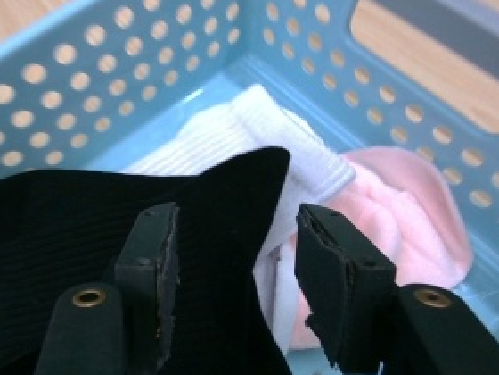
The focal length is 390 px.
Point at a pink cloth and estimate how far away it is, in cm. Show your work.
Pixel: (398, 204)
Edge pixels: (350, 151), (463, 277)
Size in the image = √((463 − 350)² + (277 − 151)²) = 169 px
Real size ≈ 7.6 cm
Distance from the camera = focal length × real size ÷ size in the image = 390 × 7.6 ÷ 169 = 17.5 cm
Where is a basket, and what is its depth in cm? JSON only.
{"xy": [86, 91], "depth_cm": 17.8}
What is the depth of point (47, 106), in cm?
17.0
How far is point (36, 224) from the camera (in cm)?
16.8
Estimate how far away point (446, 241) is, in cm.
17.1
